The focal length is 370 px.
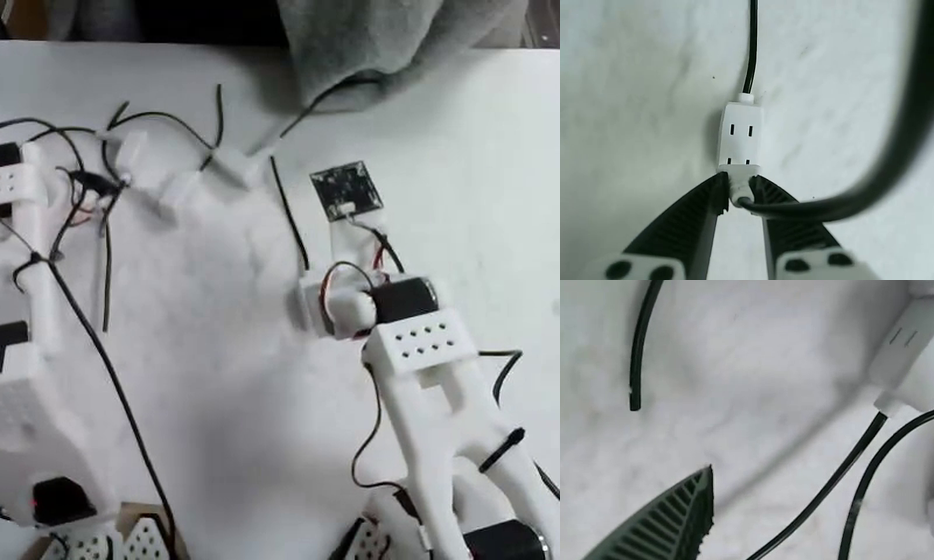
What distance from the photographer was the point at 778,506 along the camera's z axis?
0.17 meters

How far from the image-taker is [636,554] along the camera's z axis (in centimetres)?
8.8

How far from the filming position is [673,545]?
0.303 feet

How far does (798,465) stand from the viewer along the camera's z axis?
0.556ft

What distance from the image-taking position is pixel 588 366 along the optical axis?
0.15m

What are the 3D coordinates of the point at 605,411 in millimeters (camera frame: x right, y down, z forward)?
(-59, -3, 154)

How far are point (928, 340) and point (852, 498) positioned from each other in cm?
7.7

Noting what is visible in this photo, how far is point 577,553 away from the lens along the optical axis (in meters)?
0.17

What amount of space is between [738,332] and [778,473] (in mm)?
64

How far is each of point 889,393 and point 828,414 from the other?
0.03m

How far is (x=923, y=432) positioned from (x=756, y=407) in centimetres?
7.0

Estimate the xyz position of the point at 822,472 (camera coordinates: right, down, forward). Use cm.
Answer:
(3.4, 2.4, 17.2)

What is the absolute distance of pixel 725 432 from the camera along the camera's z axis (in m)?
0.16

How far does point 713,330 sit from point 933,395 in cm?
8.4

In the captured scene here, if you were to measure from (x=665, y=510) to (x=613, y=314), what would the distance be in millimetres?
85

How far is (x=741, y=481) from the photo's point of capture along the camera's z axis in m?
0.17

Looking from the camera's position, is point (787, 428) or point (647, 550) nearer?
point (647, 550)

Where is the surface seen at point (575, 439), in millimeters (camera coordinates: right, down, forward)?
(-72, 8, 154)

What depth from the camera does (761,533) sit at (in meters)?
0.18

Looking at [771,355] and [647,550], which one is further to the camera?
[771,355]
